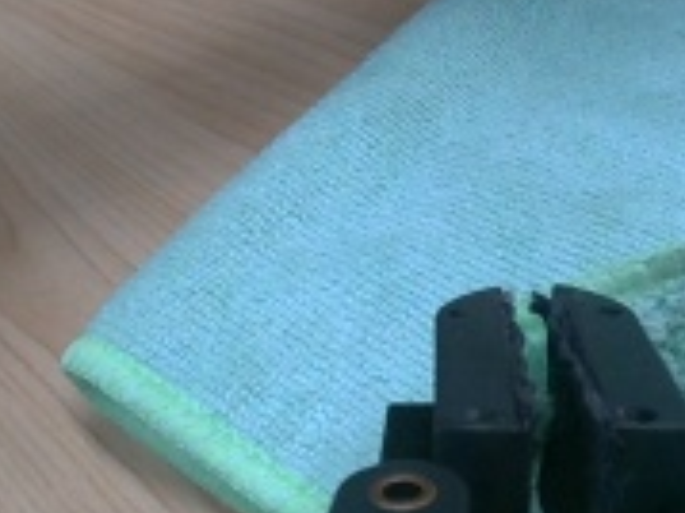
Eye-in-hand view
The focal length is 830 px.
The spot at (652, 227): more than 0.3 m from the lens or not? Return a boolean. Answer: false
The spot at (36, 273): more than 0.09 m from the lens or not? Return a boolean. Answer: true
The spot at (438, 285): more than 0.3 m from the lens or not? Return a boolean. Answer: false
